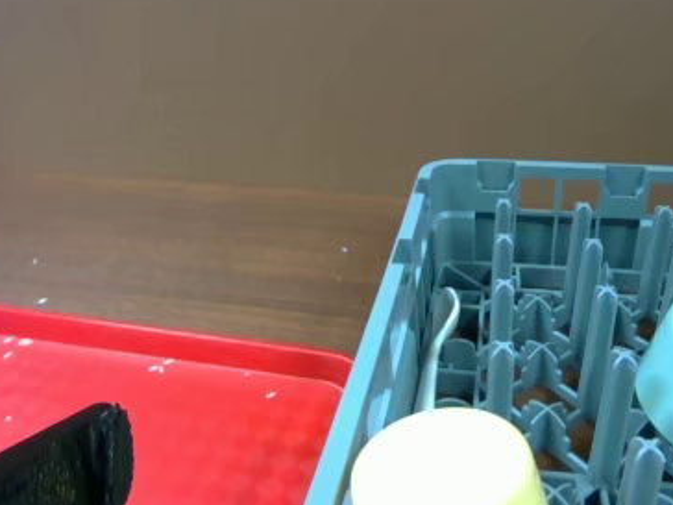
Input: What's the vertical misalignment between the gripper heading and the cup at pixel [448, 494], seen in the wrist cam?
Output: Down 2.8 in
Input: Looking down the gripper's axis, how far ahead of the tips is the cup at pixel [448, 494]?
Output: Approx. 1.9 in
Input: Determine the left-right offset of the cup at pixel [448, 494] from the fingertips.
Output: Right 0.4 in
